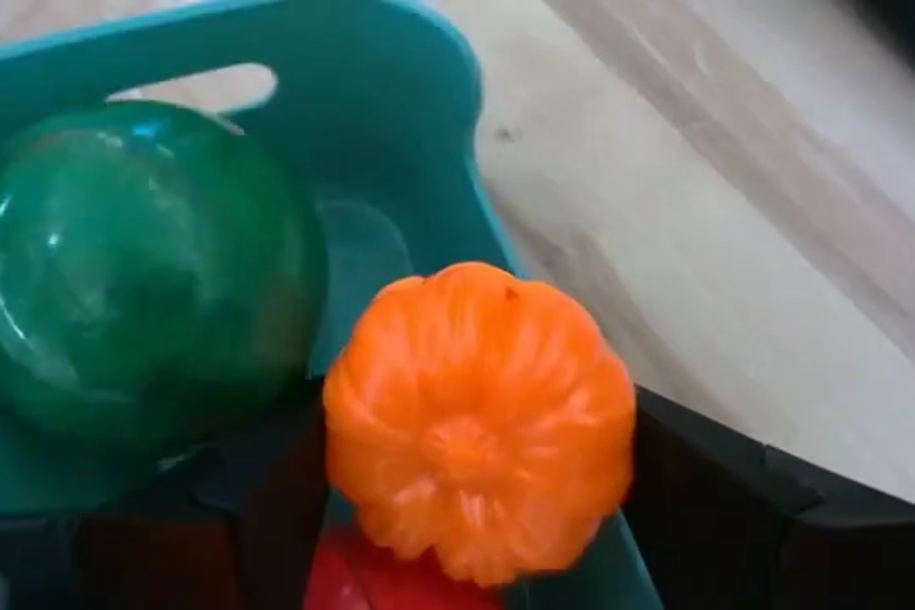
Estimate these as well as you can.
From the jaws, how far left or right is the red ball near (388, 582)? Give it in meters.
0.016 meters to the left
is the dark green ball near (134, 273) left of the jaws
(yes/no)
yes
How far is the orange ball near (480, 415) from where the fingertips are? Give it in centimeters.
2.9 centimeters
